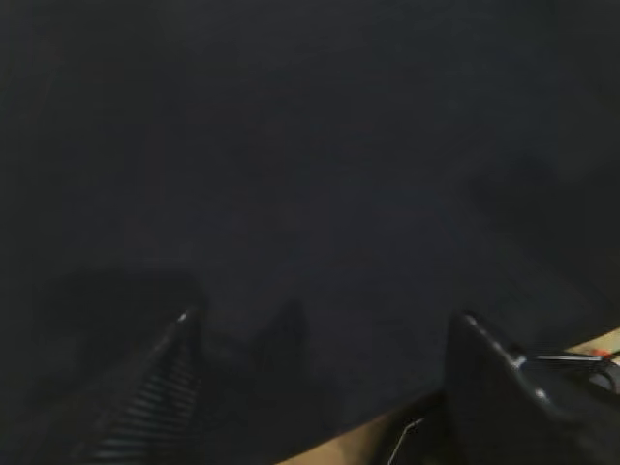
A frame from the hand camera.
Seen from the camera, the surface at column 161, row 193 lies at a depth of 291 mm.
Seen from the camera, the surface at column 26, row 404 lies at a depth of 244 mm.
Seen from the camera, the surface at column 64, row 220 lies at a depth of 284 mm.
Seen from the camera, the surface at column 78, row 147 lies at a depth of 304 mm.
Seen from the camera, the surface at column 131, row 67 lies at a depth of 329 mm.
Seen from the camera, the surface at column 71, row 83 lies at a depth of 324 mm.
